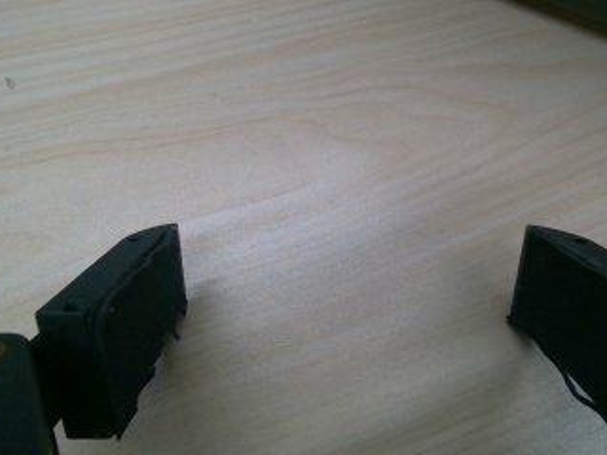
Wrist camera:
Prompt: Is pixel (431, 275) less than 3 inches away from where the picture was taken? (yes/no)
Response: No

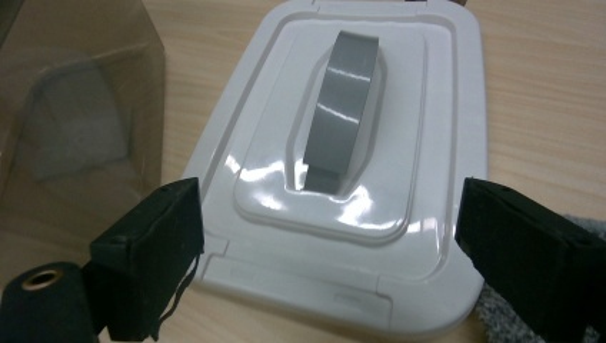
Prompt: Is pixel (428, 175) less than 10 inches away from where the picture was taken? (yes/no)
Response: Yes

